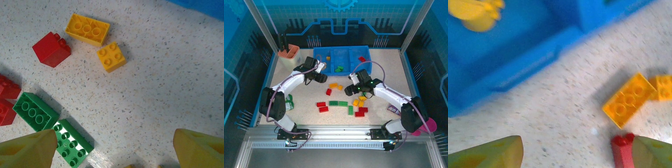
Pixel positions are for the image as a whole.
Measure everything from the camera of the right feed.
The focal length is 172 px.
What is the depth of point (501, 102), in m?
0.20
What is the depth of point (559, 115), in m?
0.21
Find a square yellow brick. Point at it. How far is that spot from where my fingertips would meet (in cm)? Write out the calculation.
Where the fingertips would meet: at (576, 145), depth: about 9.3 cm
Square yellow brick: at (667, 87), depth: about 20.7 cm
Forward = object depth - fingertip depth = 20.7 - 9.3 = 11.4 cm
Right of the fingertips: about 11.3 cm
Down from the fingertips: about -2.9 cm
Total distance = sqrt(forward^2 + right^2 + down^2) = sqrt(11.4^2 + 11.3^2 + (-2.9)^2) = 16.3 cm
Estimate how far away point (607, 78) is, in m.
0.22
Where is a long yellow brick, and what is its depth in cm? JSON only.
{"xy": [629, 99], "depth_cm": 20.1}
